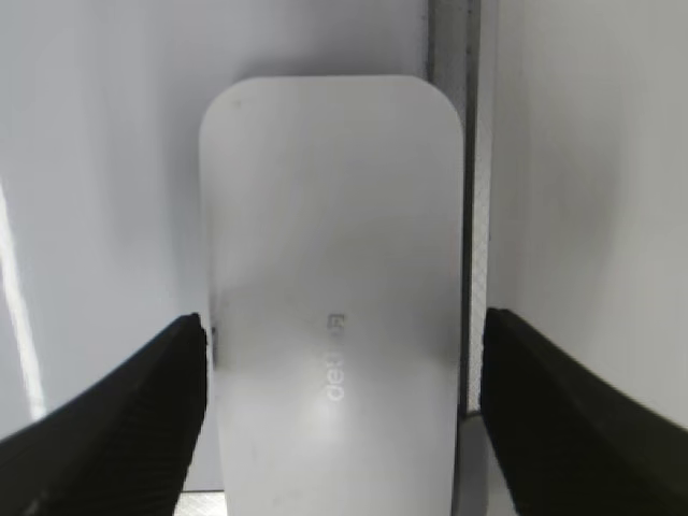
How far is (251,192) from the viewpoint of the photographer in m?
0.13

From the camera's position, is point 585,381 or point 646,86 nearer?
point 585,381

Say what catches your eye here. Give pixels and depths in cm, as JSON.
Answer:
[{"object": "eraser", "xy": [334, 291], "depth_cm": 13.3}]

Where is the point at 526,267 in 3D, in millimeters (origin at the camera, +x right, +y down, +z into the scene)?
(56, 9, 165)

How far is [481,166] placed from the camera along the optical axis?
154mm

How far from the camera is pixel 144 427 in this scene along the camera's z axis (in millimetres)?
87

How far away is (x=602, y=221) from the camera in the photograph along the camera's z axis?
16.3 cm

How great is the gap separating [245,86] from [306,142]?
2.0cm

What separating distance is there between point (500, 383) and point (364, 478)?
59 mm

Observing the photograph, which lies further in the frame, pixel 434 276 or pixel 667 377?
pixel 667 377

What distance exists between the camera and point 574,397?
82mm

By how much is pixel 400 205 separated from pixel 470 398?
0.07 meters

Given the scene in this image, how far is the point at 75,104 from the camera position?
15.0 centimetres

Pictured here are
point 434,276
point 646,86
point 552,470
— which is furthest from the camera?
point 646,86

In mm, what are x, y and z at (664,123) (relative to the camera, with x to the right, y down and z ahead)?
(94, -34, 156)

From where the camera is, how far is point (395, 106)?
0.423 ft

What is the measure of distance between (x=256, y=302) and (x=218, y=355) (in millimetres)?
17

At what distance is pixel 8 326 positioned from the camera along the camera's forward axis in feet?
0.54
